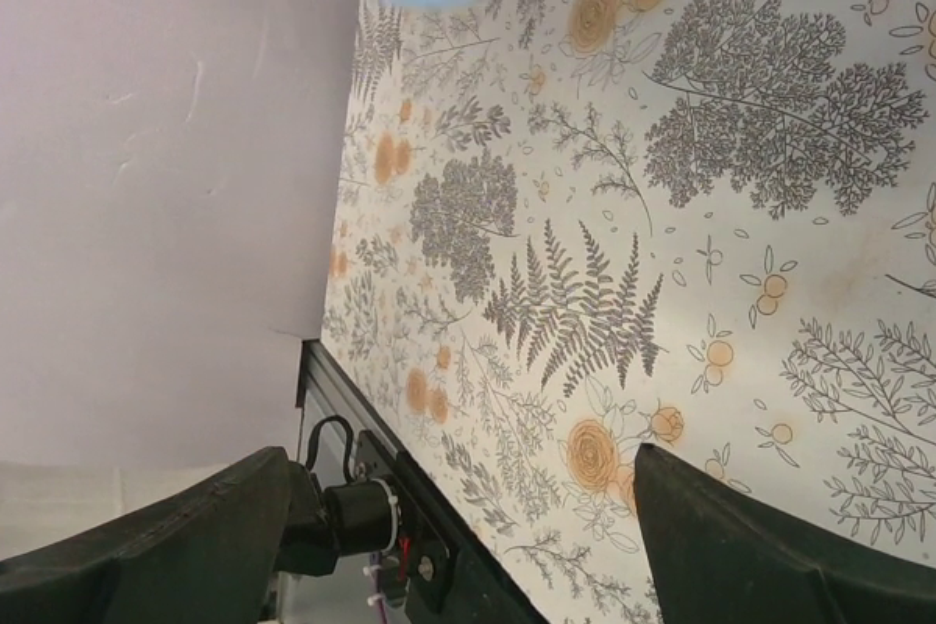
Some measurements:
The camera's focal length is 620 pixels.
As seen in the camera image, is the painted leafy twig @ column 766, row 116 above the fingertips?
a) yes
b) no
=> a
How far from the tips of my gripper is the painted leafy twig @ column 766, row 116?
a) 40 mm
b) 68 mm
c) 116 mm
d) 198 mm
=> d
